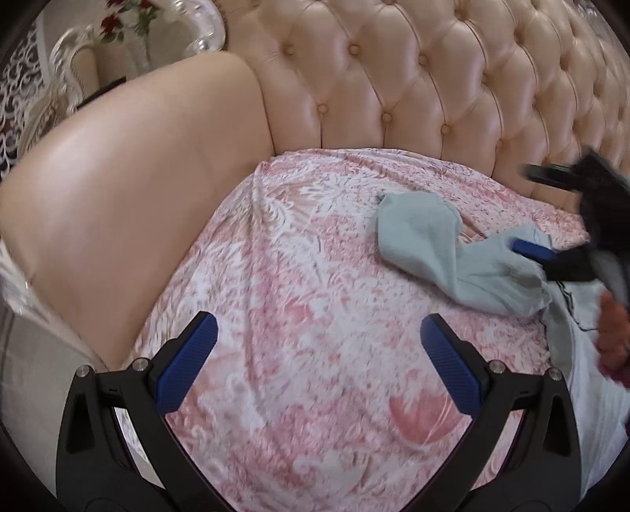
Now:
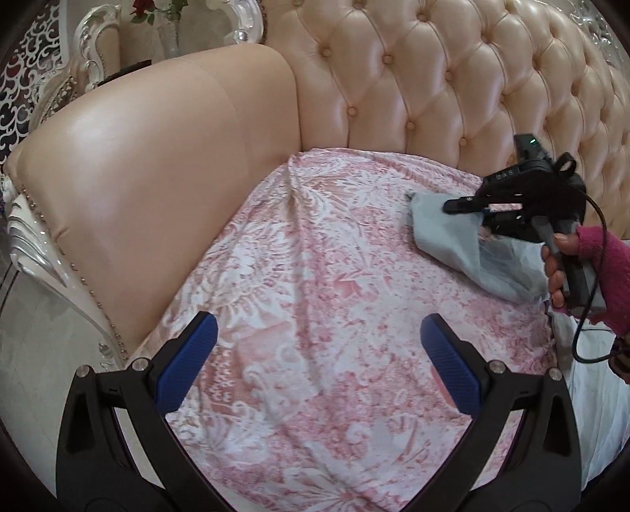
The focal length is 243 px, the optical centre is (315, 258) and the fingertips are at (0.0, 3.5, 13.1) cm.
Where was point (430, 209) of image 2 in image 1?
[400, 212]
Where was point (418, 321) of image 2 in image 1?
[378, 348]
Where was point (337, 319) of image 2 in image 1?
[286, 349]
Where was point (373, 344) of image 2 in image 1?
[323, 375]
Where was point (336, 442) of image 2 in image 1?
[285, 472]
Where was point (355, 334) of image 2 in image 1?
[304, 365]
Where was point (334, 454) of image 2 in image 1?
[283, 483]
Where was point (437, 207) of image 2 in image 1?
[408, 209]
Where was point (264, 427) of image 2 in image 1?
[219, 452]
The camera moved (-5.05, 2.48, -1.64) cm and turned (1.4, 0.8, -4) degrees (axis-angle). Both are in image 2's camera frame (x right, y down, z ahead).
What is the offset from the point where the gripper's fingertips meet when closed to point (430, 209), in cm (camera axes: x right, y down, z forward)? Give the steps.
Match in image 1: (400, 212)
Lens distortion: too large to triangulate
Depth by eye ≈ 29.5 cm
Right of the camera ≈ 15.3 cm
Down from the camera ≈ -6.5 cm
Offset = (right, down, depth) − fingertips = (15.3, -6.5, 29.5) − (0.0, 3.5, 13.1) = (15.3, -10.0, 16.4) cm
Between the fingers? no
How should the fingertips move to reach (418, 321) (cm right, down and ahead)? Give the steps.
Match in image 1: (378, 348)
Lens distortion: too large to triangulate
Depth by eye ≈ 20.6 cm
Right of the camera ≈ 9.6 cm
Down from the camera ≈ 5.8 cm
Offset = (right, down, depth) − fingertips = (9.6, 5.8, 20.6) − (0.0, 3.5, 13.1) = (9.6, 2.3, 7.5) cm
Between the fingers? no
